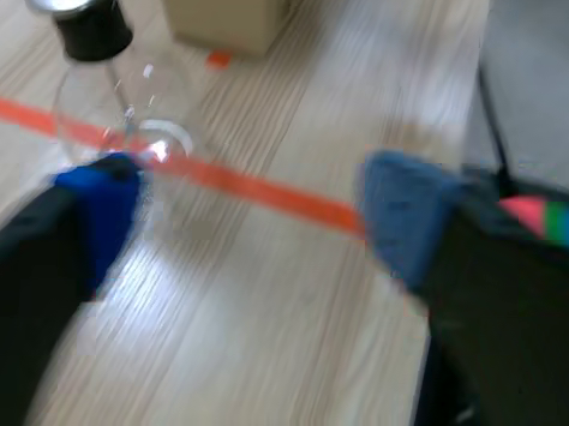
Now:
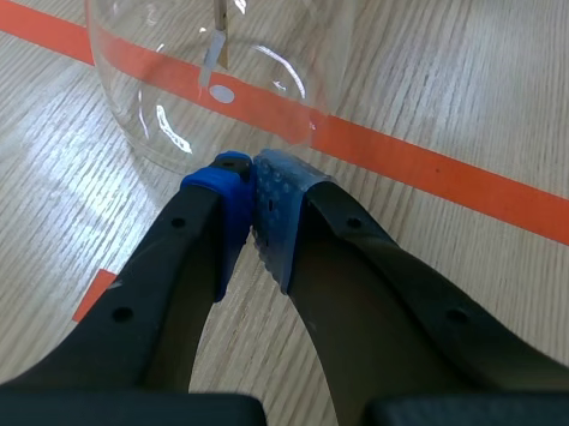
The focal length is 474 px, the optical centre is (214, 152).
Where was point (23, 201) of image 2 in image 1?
hidden
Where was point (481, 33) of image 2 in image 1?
[309, 104]
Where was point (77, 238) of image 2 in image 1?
hidden
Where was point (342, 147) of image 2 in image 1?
[213, 180]
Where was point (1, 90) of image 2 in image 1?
[19, 161]
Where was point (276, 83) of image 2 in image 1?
[179, 145]
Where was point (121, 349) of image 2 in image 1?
on the gripper
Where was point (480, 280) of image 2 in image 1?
[280, 249]
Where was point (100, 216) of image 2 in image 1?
hidden
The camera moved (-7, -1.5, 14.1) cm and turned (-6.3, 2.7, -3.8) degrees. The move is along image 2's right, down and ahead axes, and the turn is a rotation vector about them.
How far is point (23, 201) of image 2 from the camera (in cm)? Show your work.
Same point in image 1: hidden, so can't triangulate
Depth ≈ 18.8 cm
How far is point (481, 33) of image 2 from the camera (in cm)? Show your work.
Same point in image 1: (309, 104)
Lens distortion: small
With the camera's turn undone = (309, 104) rotated by (6.3, -2.7, 3.8) degrees = (292, 57)
Shift in x = 292 − 481 = -189 px
Pixels from centre = 292 − 214 = 78 px
Depth = (focal length × move right − pixels from centre × move ahead) / shift = (474 × (-7) − 78 × 14.1) / (-189) = (-3318 − 1099.8) / (-189) = -4417.8 / (-189) = 23.4 cm
